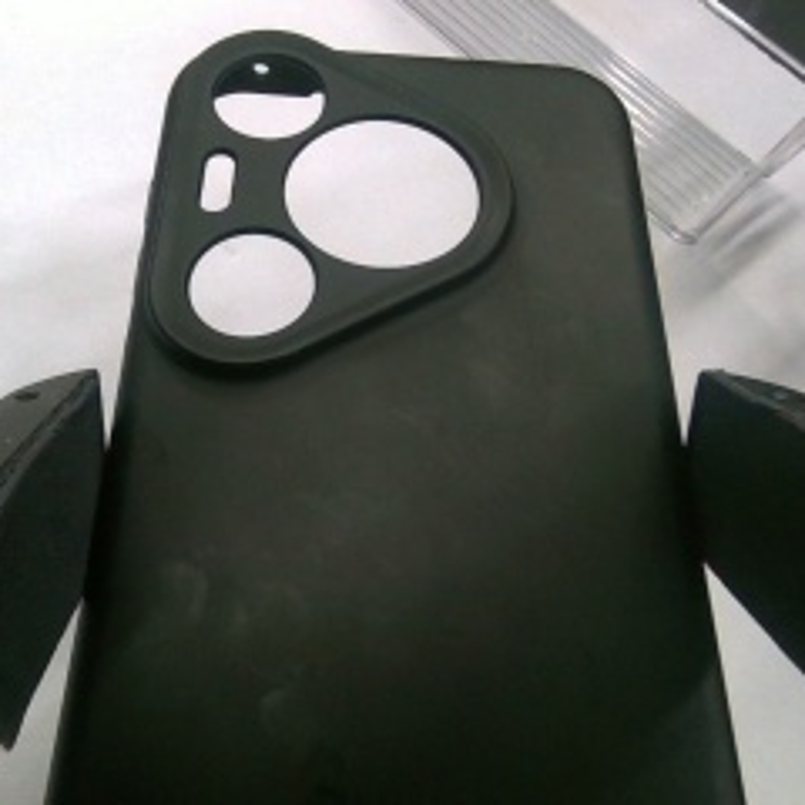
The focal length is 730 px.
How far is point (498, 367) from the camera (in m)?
0.089
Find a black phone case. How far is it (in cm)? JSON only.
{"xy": [400, 625], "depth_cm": 7.8}
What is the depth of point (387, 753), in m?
0.075
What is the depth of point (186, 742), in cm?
7.3
